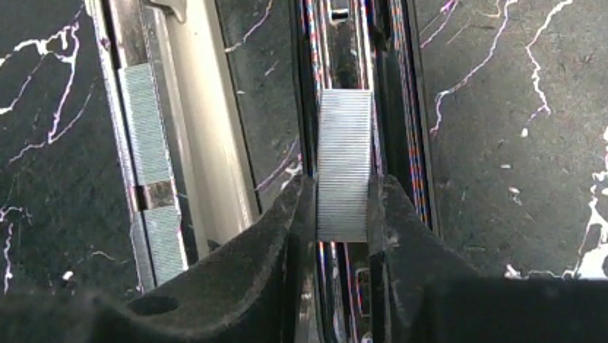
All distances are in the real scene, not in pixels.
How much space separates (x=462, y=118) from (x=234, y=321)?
0.458 ft

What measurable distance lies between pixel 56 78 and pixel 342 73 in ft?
0.36

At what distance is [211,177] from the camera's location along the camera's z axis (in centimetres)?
20.4

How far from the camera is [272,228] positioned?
111 millimetres

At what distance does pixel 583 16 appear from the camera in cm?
17.5

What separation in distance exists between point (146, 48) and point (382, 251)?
11.3cm

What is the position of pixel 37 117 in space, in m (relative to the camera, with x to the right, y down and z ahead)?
(-0.090, -0.019, 0.226)

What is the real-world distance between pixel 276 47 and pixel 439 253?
12.2 centimetres

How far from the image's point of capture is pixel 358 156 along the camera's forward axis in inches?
5.72

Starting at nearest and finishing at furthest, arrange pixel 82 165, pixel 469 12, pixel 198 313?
pixel 198 313 < pixel 469 12 < pixel 82 165

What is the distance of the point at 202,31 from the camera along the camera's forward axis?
0.20m

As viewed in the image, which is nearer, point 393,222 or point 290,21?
point 393,222

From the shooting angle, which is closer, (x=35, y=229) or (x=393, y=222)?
(x=393, y=222)

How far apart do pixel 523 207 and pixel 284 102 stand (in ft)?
0.27

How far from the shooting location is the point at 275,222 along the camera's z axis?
0.359ft

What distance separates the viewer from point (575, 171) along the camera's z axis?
18.2 cm

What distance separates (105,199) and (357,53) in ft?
0.35

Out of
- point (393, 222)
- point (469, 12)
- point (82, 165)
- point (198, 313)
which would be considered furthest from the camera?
point (82, 165)

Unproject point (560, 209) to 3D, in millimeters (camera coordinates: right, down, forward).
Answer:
(77, 12, 185)

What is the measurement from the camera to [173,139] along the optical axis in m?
0.18

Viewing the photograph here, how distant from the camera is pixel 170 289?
0.278ft

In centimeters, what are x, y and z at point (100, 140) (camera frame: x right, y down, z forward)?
(-6.8, -1.1, 22.1)
